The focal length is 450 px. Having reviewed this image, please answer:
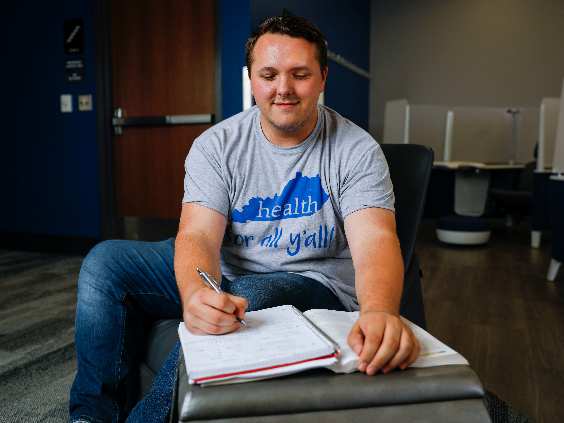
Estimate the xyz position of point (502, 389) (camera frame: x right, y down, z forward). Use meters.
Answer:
(0.71, 0.57, 1.46)

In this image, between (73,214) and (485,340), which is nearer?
(485,340)

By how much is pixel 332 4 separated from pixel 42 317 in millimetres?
3987

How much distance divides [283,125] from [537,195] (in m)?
3.16

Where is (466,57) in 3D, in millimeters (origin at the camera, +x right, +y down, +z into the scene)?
(2311, -1936, 5719)

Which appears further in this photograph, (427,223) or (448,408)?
(427,223)

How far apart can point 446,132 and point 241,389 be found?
4.45 metres

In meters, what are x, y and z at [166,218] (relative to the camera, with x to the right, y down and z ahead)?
(-0.82, 0.05, 3.22)

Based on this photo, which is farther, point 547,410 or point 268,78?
point 547,410

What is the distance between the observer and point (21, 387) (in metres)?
1.44

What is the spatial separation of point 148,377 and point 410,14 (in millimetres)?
6030

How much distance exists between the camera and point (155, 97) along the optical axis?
314 centimetres

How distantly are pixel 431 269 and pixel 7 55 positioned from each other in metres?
3.46

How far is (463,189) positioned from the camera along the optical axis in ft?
14.8

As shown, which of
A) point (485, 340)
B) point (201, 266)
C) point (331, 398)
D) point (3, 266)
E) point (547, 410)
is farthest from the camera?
point (3, 266)

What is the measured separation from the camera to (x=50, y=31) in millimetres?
3262

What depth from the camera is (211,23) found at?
9.52ft

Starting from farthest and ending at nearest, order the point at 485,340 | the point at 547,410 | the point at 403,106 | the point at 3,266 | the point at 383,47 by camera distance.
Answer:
the point at 383,47
the point at 403,106
the point at 3,266
the point at 485,340
the point at 547,410

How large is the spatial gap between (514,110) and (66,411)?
177 inches

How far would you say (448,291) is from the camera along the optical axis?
2.56 meters

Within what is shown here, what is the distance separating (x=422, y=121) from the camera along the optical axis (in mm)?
4467

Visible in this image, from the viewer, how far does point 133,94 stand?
319 centimetres

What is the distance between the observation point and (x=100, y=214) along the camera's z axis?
330 cm
